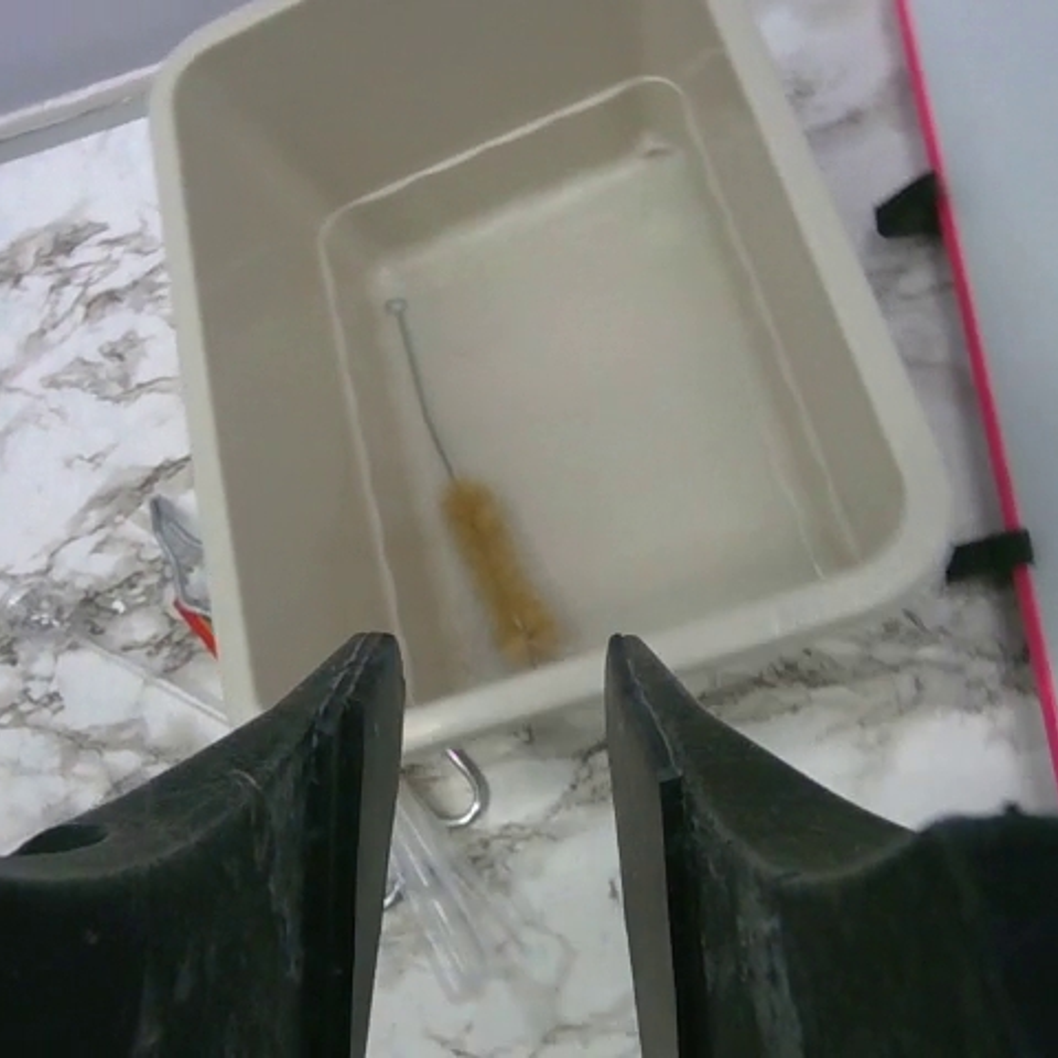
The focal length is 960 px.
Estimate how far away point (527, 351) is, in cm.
44.9
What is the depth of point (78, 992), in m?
0.05
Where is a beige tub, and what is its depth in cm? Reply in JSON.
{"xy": [525, 164], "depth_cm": 45.0}
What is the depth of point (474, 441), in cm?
44.4
